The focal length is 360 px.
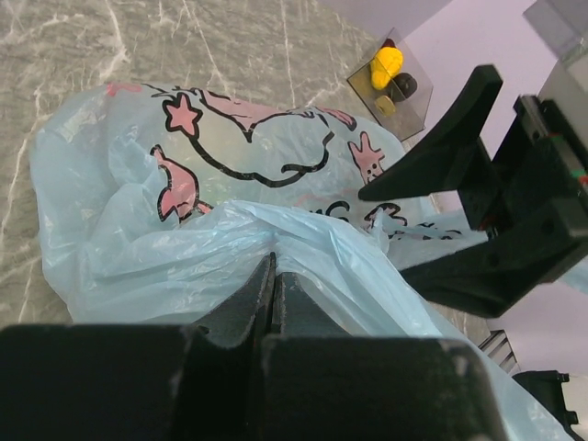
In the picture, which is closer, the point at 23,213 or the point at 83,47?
the point at 23,213

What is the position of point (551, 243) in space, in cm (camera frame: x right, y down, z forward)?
(11.2, 0.9, 15.4)

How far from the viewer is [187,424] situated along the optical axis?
3.8 centimetres

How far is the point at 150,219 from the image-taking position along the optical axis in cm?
21.1

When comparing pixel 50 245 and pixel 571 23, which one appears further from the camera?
pixel 50 245

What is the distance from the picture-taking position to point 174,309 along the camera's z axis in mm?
173

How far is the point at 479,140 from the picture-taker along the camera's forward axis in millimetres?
242

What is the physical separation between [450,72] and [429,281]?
2.469ft

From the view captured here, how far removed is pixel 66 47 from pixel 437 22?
0.80 m

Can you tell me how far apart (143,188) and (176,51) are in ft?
0.82

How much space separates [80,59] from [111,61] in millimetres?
28

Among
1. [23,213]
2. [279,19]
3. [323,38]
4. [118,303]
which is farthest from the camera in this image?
[323,38]

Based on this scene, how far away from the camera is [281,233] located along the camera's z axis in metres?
0.18

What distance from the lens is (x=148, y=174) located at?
0.22 metres

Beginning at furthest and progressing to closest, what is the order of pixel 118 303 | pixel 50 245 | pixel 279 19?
pixel 279 19, pixel 50 245, pixel 118 303

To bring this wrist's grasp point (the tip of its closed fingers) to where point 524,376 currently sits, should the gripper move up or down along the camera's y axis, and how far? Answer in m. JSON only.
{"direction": "down", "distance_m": 0.184}

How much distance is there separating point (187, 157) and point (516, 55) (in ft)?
2.51

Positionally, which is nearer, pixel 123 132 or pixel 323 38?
pixel 123 132

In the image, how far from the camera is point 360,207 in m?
0.30

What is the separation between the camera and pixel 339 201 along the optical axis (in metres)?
0.30

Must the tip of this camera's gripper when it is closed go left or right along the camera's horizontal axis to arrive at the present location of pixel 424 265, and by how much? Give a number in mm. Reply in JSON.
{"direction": "right", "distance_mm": 85}

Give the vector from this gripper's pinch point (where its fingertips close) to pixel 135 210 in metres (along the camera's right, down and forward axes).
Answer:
(-0.085, -0.025, 0.059)

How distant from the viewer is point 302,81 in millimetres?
552

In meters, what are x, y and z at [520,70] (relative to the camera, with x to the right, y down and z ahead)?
(0.455, -0.305, 0.710)

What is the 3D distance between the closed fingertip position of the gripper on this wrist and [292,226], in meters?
0.03

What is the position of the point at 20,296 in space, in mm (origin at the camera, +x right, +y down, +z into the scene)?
(-176, 48, 230)

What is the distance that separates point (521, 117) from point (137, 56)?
342 millimetres
